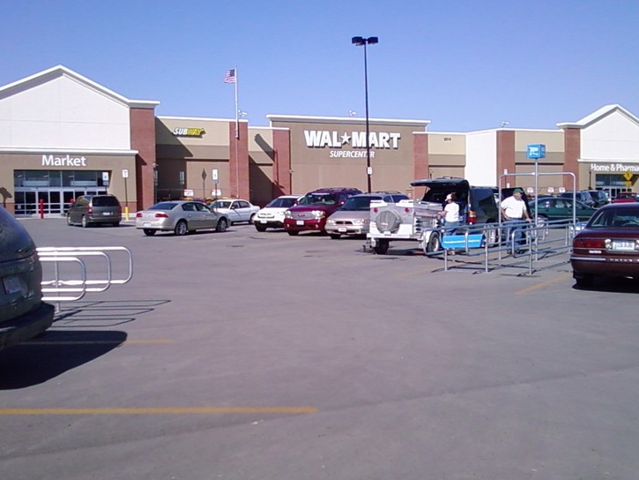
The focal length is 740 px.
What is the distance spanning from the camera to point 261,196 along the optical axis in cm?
6353

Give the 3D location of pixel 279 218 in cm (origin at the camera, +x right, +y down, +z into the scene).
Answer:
(-167, -91, 3099)

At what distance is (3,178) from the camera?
51.5 m

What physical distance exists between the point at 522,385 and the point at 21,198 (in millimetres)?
51398

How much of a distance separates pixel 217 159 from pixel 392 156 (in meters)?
17.1

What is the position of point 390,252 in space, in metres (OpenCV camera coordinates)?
(2.02, 0.36, 21.14)

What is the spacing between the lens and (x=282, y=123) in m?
64.2

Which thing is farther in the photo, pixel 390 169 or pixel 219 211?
pixel 390 169

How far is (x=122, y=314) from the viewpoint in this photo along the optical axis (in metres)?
11.2

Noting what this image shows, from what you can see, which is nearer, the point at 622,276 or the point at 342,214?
the point at 622,276

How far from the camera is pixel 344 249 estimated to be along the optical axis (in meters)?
22.6

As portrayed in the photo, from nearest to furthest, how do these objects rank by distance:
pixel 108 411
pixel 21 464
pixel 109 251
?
pixel 21 464 → pixel 108 411 → pixel 109 251

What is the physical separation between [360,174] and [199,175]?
15.3 meters

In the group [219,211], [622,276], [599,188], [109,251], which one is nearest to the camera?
[622,276]

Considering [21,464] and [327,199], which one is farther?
[327,199]

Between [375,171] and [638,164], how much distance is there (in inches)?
1034

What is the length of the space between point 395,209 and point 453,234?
5.92ft

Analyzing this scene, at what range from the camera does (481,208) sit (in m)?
22.5

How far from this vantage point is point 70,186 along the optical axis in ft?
179

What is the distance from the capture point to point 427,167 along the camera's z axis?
7054 centimetres

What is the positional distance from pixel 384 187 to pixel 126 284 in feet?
180

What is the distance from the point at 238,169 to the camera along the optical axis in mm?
60729

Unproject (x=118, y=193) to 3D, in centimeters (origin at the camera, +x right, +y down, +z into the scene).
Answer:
(-1533, -353, 5575)
